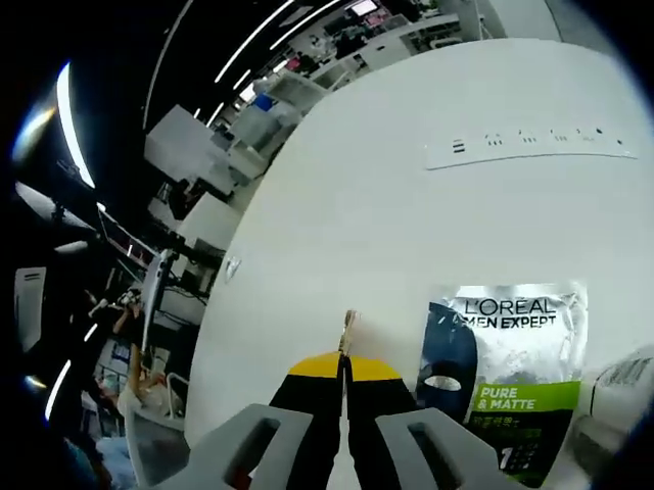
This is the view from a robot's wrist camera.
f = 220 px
the surface at column 354, row 200 behind the sachet at column 508, row 373 (depth) (inches): 6.7
the surface at column 415, row 179 distance from viewpoint (inches): 8.2
farther one between the surface at column 434, row 304 and the surface at column 335, row 225: surface at column 335, row 225
range the surface at column 354, row 200 to the sachet at column 508, row 373 (inches): 9.2
depth reading for the surface at column 495, row 149 (inches): 6.3
